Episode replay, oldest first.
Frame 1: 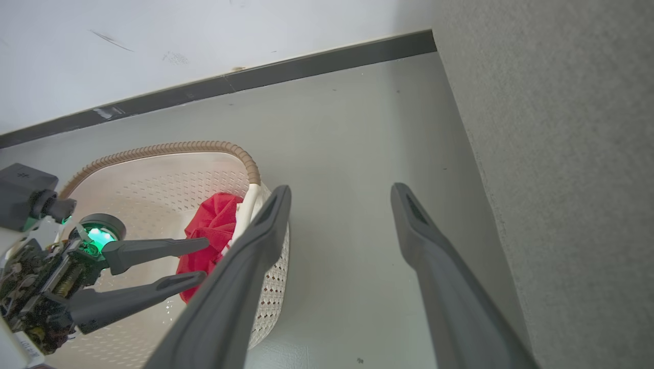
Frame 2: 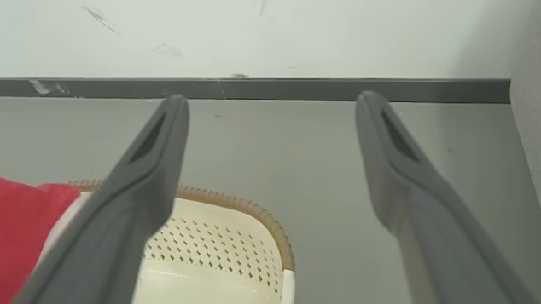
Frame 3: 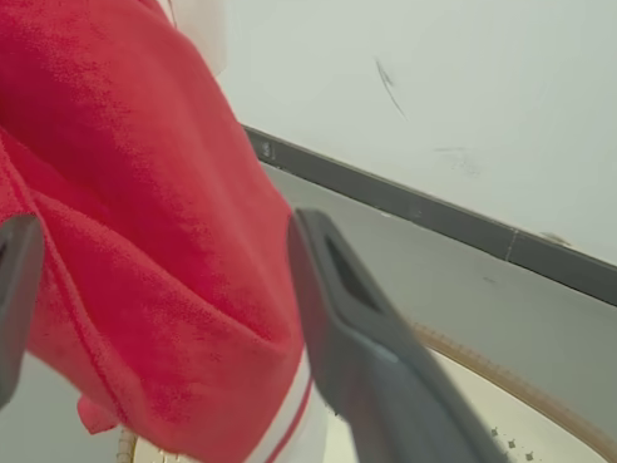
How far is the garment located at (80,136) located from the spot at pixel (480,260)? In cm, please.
66.3
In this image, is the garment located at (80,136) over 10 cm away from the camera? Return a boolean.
True
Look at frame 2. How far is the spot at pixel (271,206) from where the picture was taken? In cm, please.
55.0
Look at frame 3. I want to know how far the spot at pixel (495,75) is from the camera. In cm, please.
60.8
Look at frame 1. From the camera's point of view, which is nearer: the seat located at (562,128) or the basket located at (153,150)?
seat
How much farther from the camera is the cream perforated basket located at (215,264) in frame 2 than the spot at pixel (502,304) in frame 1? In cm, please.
20.6
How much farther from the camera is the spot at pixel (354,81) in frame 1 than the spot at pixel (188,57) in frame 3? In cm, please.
32.5
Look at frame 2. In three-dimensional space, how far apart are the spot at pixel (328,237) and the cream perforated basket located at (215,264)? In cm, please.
13.3
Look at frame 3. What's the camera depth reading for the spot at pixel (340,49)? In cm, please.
67.7
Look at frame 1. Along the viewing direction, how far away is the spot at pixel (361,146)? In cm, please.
41.0
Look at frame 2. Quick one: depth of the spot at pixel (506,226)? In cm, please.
49.1
